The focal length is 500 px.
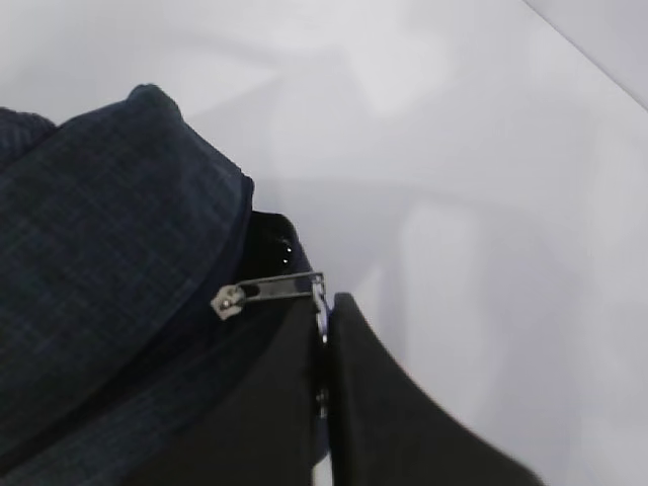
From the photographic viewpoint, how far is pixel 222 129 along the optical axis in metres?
0.30

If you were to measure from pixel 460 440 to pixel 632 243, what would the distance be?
315 mm

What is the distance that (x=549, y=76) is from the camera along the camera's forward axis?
34.8 centimetres

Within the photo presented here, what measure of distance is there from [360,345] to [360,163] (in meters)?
0.23

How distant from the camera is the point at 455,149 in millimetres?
321

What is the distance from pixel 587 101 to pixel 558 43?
0.05m

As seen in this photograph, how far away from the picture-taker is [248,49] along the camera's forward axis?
1.038ft

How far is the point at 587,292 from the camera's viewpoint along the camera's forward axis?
0.31m

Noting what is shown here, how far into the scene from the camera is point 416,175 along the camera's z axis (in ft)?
1.02

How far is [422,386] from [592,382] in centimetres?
10.3

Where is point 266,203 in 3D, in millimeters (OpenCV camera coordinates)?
(-35, -13, 291)

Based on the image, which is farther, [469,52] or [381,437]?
[469,52]

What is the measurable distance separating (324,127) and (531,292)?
161mm

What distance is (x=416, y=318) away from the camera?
28.5 cm

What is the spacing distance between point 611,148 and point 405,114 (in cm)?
14.5

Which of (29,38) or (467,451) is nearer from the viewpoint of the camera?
(467,451)

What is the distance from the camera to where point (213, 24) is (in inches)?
12.47

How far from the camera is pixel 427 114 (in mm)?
324

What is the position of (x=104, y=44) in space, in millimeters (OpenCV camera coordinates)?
(-133, -109, 302)

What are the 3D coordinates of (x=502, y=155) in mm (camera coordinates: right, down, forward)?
(115, -45, 325)

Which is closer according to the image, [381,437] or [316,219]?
[381,437]
